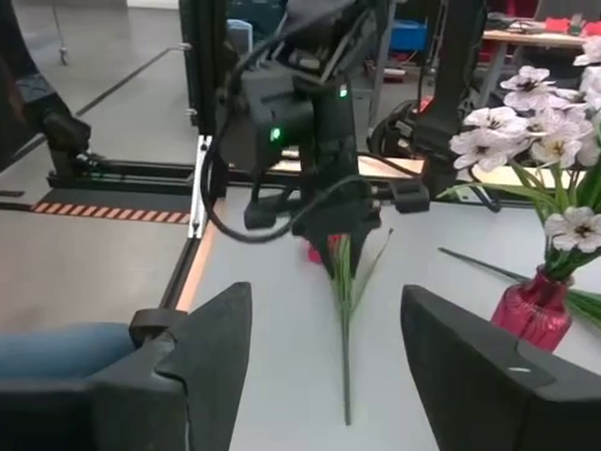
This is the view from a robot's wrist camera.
closer: the spot at pixel <21, 93> or the spot at pixel <328, 182>: The spot at pixel <328, 182>
estimated depth of the spot at pixel <29, 375>: 546 millimetres
distance from camera to the spot at pixel <46, 231>: 1857 millimetres
